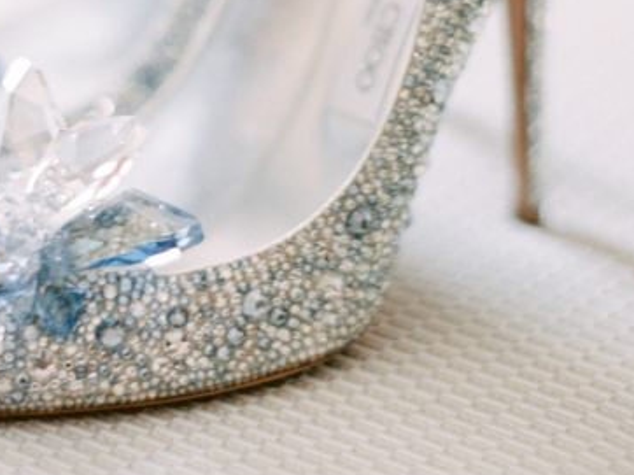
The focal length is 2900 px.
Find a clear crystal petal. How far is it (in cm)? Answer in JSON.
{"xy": [123, 233], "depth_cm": 62.6}
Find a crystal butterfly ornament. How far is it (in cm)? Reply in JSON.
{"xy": [25, 216], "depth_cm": 61.8}
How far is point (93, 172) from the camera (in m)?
0.63
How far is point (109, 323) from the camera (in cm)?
61.5
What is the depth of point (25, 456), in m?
0.60
